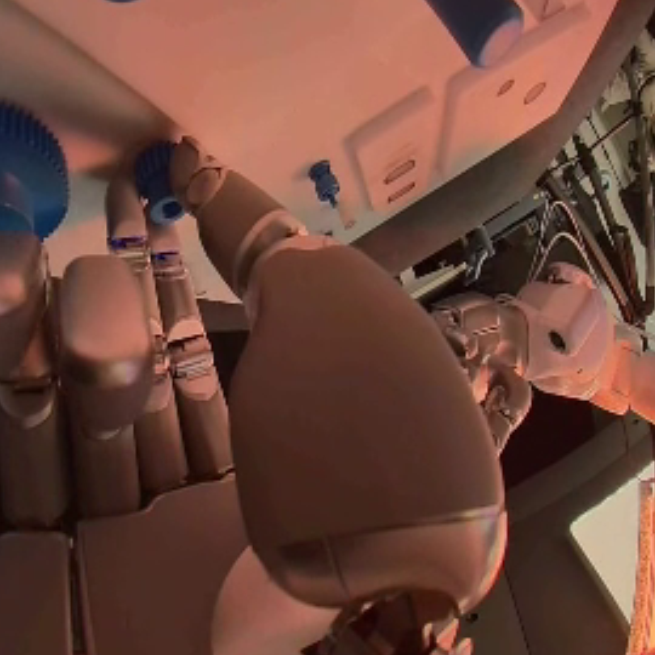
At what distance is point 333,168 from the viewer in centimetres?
18.3

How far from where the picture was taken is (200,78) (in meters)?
0.083

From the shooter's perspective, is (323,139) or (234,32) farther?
(323,139)

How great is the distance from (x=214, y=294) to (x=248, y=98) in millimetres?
189

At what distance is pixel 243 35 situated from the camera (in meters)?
0.076

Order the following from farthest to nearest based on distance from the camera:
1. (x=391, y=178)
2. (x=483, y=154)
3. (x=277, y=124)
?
(x=483, y=154), (x=391, y=178), (x=277, y=124)

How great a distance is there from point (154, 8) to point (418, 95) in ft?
0.453

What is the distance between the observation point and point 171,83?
0.254ft

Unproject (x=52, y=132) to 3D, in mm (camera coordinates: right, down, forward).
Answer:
(-84, -49, 69)

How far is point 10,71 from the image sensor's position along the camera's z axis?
0.150 ft

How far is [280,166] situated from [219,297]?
0.158m

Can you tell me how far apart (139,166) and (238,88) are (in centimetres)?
4.5

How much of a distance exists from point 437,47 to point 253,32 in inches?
3.82

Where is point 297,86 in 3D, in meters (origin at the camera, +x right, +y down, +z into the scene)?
(-0.008, -0.072, 0.109)

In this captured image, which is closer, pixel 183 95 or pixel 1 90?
pixel 1 90

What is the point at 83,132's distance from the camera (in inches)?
3.05

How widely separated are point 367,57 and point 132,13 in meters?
0.092

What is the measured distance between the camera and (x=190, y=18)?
6.3cm

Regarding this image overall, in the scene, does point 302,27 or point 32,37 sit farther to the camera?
point 302,27

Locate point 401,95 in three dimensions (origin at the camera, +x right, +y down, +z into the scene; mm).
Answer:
(42, -92, 151)

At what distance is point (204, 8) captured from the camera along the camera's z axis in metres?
0.062

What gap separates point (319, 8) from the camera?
80mm

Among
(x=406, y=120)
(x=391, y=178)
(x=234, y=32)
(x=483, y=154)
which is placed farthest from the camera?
(x=483, y=154)
